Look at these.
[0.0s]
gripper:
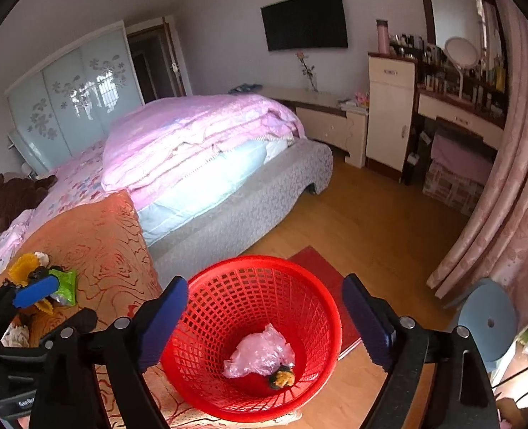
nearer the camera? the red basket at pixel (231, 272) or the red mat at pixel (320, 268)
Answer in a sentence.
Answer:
The red basket is the nearer one.
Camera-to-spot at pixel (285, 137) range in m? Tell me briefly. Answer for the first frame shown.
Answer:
1.040 meters.
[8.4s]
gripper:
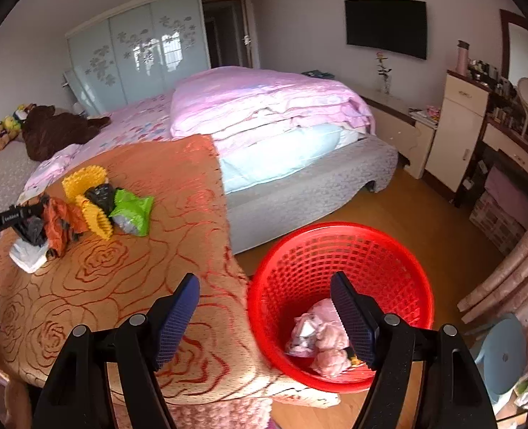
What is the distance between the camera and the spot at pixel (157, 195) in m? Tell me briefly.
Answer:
0.276 meters, roughly.
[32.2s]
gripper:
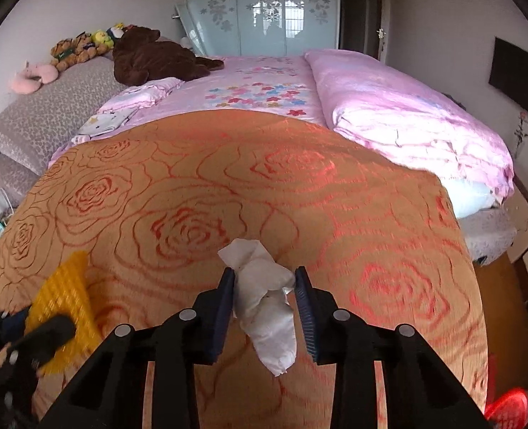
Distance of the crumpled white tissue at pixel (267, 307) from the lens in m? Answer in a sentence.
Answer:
I'd say 0.100 meters.
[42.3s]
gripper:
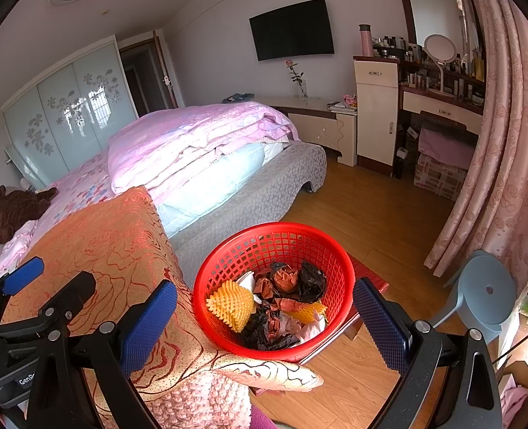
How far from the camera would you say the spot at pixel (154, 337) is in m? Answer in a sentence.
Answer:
Its depth is about 0.074 meters.
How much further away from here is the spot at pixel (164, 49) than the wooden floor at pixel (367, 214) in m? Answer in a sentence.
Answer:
The spot at pixel (164, 49) is 1.917 meters farther back.
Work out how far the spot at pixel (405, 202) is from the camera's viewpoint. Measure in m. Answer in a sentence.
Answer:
I'd say 1.097 meters.
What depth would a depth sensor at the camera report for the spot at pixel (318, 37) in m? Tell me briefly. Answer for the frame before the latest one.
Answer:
About 2.403 meters.
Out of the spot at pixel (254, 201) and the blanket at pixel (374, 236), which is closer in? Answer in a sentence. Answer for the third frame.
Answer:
The blanket at pixel (374, 236) is closer to the camera.
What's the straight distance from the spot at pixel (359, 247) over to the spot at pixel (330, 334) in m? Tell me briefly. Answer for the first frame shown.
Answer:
Best guess: 0.809 meters.
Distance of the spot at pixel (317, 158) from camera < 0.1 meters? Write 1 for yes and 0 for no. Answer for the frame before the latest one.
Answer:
0
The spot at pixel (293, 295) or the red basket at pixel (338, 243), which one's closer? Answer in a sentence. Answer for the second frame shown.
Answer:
The closer one is the red basket at pixel (338, 243).
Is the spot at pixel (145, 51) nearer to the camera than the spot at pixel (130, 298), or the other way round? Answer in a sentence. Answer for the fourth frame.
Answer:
That's the spot at pixel (130, 298).
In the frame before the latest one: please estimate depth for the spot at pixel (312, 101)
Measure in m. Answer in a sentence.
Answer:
It's roughly 0.701 meters from the lens.
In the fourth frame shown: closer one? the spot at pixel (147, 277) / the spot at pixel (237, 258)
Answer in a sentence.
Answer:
Pretty sure it's the spot at pixel (147, 277).
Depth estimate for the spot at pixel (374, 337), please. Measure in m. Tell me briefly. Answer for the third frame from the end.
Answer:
0.063 meters, roughly.
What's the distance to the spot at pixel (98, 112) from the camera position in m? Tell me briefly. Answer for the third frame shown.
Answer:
Estimated at 0.788 meters.
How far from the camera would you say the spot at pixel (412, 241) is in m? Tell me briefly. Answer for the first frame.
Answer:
0.878 meters.
